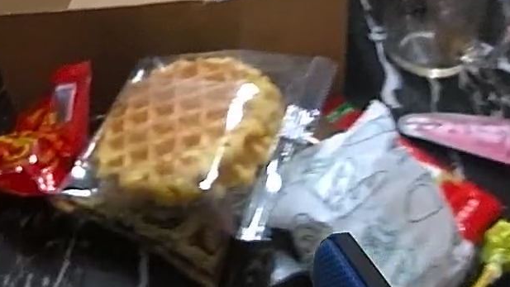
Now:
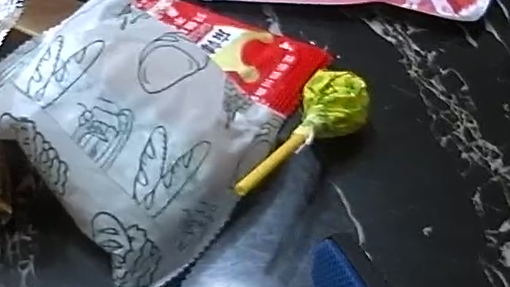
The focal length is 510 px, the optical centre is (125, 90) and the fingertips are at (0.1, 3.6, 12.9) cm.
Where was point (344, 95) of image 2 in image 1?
out of view
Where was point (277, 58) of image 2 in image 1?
[464, 200]
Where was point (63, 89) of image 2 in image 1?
[356, 206]
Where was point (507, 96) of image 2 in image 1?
out of view
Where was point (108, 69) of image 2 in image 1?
[388, 196]
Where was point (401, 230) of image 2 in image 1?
out of view
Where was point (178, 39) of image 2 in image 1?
[428, 180]
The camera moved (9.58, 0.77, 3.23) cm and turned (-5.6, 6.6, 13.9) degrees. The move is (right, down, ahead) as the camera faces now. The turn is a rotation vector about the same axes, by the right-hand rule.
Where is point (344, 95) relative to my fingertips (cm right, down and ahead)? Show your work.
In image 1: out of view, so can't triangulate
Depth by eye ≈ 17.1 cm
Right of the camera ≈ 7.9 cm
Down from the camera ≈ 0.2 cm
Offset = (right, down, depth) - fingertips = (7.9, 0.2, 17.1) - (0.1, 3.6, 12.9) = (7.8, -3.4, 4.2) cm
Between the fingers? no
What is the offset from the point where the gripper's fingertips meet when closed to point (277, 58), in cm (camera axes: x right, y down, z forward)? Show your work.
In image 1: (464, 200)
Lens distortion: too large to triangulate
Depth by eye ≈ 21.5 cm
Right of the camera ≈ 6.6 cm
Down from the camera ≈ -1.4 cm
Offset = (right, down, depth) - fingertips = (6.6, -1.4, 21.5) - (0.1, 3.6, 12.9) = (6.5, -5.0, 8.6) cm
Between the fingers? no
